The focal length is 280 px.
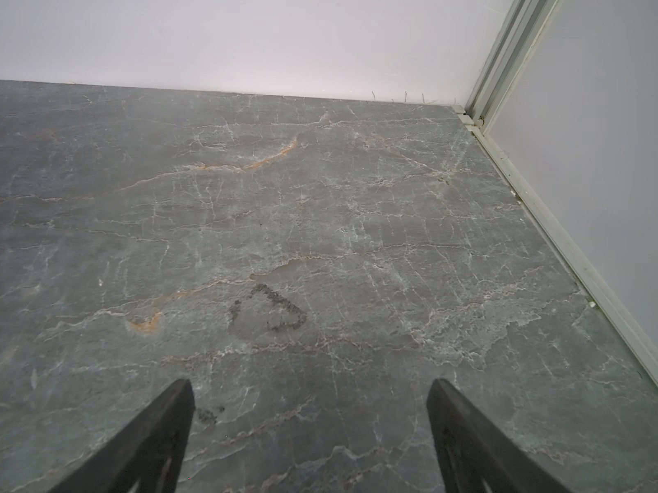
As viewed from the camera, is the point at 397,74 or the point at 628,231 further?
the point at 397,74

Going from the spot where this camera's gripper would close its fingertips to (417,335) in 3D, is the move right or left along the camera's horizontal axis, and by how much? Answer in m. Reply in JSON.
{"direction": "right", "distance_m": 0.064}

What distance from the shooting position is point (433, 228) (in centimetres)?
24.8

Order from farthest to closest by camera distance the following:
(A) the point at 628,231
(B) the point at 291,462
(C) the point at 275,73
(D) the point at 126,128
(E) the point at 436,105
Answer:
1. (E) the point at 436,105
2. (C) the point at 275,73
3. (D) the point at 126,128
4. (A) the point at 628,231
5. (B) the point at 291,462

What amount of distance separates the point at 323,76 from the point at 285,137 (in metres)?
0.116

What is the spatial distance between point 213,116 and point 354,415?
1.070 ft

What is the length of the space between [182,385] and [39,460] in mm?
109

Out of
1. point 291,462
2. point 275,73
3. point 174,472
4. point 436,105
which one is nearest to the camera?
point 174,472

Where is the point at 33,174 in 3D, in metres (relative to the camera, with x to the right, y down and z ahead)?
(-0.271, -0.061, 0.230)

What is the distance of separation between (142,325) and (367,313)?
0.475 ft

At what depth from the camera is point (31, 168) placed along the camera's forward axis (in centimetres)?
23.5

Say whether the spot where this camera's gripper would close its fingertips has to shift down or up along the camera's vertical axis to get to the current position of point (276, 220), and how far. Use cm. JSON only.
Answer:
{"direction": "up", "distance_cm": 6.9}

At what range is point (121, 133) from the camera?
282 mm

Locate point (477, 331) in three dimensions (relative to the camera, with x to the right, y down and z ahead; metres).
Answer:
(0.097, 0.052, 0.194)

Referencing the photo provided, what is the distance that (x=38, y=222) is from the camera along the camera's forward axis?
201 millimetres

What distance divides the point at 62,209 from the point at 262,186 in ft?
0.544

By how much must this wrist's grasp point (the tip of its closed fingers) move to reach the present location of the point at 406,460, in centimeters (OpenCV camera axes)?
(4.5, 5.2, 4.9)

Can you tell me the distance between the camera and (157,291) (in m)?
0.180

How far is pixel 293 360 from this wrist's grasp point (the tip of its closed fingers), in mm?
73

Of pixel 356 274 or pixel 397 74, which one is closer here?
pixel 356 274

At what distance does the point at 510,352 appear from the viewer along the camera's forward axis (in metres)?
0.188

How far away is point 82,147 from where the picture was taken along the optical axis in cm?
26.0

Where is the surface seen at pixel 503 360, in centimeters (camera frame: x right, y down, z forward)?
(10.9, 6.6, 18.4)

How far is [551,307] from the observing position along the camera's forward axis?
213 mm

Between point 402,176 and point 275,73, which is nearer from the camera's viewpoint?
point 402,176

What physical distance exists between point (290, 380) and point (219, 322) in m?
0.057

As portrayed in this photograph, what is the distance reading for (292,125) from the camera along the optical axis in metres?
0.328
